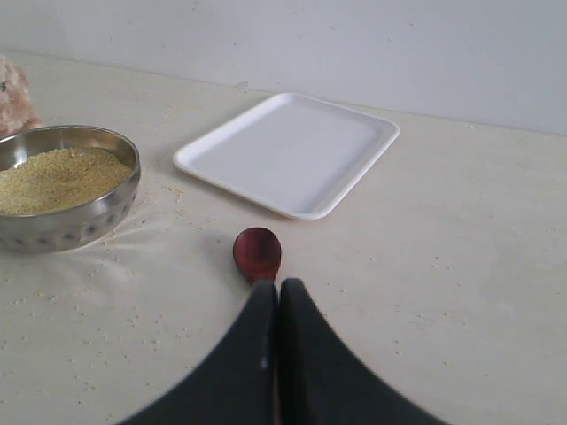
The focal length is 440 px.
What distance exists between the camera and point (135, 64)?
73.1cm

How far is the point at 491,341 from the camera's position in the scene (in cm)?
33.0

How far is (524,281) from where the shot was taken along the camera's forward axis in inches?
15.17

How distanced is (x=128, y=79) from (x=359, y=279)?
51.9 centimetres

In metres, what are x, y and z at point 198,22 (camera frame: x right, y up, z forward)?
(-0.126, 0.258, 0.661)

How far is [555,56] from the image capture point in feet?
1.85

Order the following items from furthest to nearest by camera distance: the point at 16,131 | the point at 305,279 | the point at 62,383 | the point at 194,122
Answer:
1. the point at 194,122
2. the point at 16,131
3. the point at 305,279
4. the point at 62,383

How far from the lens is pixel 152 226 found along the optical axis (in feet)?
1.35

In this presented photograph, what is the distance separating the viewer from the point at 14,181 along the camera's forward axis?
15.10 inches

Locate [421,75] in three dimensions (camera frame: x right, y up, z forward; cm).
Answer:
(19.7, 16.8, 62.3)

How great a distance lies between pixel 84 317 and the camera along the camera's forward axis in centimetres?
32.3

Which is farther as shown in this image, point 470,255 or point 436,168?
point 436,168

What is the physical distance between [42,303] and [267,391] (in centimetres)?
32.1

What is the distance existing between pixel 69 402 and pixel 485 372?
27.5 centimetres

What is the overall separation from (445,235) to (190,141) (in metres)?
0.32

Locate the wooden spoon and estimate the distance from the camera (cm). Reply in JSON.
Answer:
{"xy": [259, 252], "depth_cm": 37.4}

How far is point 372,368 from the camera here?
0.999 feet

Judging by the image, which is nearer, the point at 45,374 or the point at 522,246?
the point at 45,374
